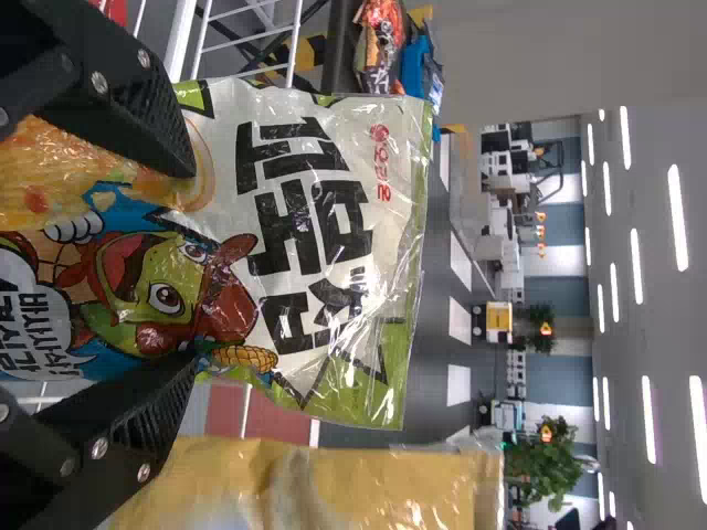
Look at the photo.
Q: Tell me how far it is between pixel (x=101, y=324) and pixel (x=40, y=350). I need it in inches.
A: 1.0 inches
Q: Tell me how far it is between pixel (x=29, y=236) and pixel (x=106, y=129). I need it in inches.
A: 2.4 inches
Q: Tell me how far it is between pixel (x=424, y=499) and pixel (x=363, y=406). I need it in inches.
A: 1.9 inches
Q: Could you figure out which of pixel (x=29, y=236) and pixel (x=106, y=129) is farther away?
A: pixel (x=29, y=236)
